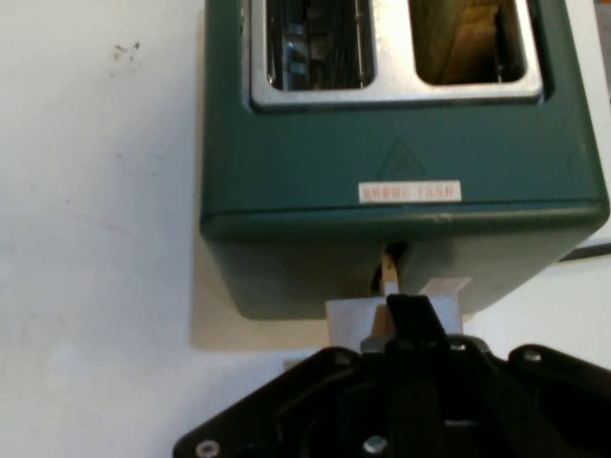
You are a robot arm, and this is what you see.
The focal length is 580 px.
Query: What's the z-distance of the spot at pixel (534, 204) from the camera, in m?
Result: 0.172
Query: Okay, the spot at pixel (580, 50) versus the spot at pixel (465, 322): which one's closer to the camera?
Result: spot at pixel (465, 322)
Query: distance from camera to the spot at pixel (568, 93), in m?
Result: 0.185
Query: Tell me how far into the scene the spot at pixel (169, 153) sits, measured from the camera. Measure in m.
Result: 0.356
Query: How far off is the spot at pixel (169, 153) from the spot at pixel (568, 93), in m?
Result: 0.239
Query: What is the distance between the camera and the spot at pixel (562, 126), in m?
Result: 0.181
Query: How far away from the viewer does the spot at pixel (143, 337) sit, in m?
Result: 0.319
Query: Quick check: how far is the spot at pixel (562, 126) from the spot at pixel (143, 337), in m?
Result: 0.236
